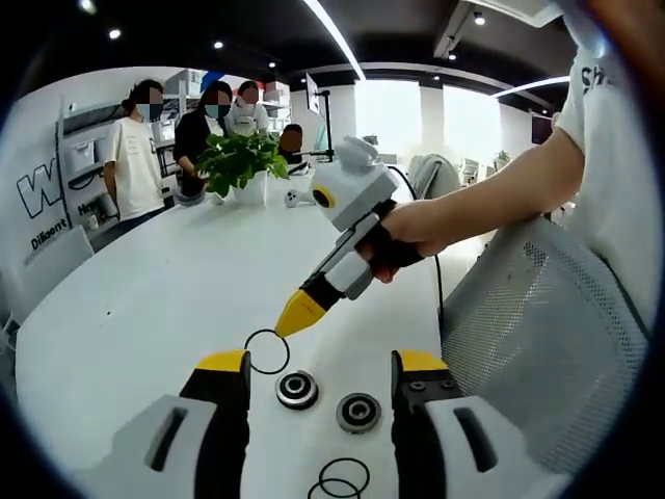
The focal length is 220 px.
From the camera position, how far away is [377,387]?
20.1 cm

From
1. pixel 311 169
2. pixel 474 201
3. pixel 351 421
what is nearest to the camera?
pixel 351 421

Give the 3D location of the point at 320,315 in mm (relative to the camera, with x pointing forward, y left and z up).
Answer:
(177, 7, -50)

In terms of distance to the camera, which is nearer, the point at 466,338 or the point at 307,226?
the point at 466,338

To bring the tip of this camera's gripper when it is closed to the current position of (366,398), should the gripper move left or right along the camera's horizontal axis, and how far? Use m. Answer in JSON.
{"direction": "right", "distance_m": 0.031}

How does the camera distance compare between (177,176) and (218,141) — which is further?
(177,176)

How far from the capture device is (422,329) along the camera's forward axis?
26.6 centimetres

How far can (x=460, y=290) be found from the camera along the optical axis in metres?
0.272

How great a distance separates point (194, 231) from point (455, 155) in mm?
5532

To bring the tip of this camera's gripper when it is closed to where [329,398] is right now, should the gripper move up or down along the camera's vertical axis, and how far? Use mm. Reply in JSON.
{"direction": "down", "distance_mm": 91}

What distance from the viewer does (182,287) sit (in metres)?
0.359

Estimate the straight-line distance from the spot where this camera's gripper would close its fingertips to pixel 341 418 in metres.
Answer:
0.100

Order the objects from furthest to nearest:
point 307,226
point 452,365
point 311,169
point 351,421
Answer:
1. point 311,169
2. point 307,226
3. point 452,365
4. point 351,421

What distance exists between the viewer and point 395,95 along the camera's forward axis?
4065 mm

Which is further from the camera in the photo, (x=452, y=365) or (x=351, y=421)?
(x=452, y=365)

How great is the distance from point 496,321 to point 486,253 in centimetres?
9.3

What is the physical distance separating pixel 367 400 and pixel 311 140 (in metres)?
5.636

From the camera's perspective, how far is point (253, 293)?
34.5 cm

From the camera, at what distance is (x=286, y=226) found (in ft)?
1.949

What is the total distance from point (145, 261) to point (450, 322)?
714mm

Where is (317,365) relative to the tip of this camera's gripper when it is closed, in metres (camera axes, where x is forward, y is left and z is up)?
(0.115, 0.017, -0.069)

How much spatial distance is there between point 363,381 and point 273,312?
0.536ft

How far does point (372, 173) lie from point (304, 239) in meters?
0.341

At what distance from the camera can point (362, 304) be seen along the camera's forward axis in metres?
0.318

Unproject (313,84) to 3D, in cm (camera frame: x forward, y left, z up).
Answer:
(162.0, 15.4, 160.5)

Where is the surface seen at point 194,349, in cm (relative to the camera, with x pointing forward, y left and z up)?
(23.9, 18.4, -13.0)

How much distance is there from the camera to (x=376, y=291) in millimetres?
341
